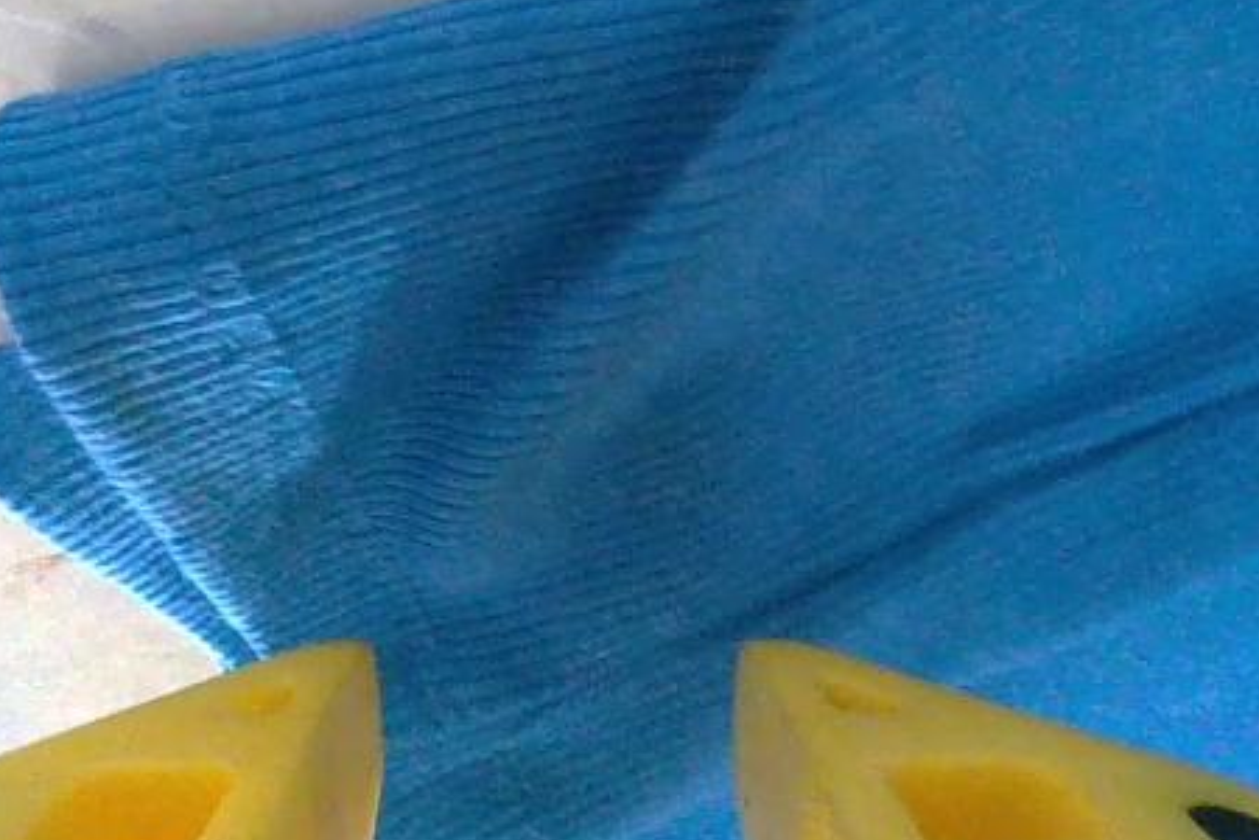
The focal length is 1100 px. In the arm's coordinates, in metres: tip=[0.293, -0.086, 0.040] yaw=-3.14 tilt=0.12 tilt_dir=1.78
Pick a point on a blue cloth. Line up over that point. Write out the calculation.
Blue cloth: at (941, 287)
Going straight down, the gripper lands at: (551, 525)
Offset right in the image ≈ 0.035 m
Offset up in the image ≈ 0.026 m
Image right, in the arm's axes = (cos(yaw), sin(yaw)) = (cos(-3.14), sin(-3.14)) = (-1.000, -0.002)
Image up, in the arm's axes = (-sin(yaw), cos(yaw)) = (0.002, -1.000)
Move = offset right × image right + offset up × image up = 0.035 × (-1.000, -0.002) + 0.026 × (0.002, -1.000) = (-0.035, -0.026) m
New position = tip + move = (0.293, -0.086) + (-0.035, -0.026) = (0.258, -0.112) m
Length of the move = √((-0.035)² + (-0.026)²) = 0.044 m
Lined up before moving (within 0.02 m)? 0.044 ≥ 0.02, so no
